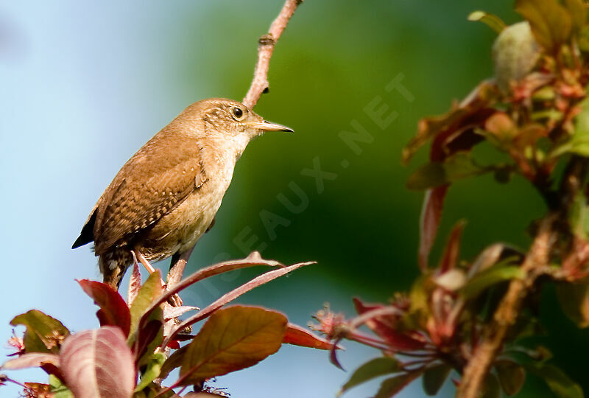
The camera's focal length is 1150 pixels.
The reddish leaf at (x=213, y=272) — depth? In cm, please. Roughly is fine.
38 centimeters

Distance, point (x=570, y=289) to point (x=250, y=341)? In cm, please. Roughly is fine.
11 centimeters

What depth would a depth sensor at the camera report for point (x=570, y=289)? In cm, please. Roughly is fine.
32 centimeters

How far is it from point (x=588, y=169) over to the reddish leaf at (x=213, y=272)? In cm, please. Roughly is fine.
13 centimeters

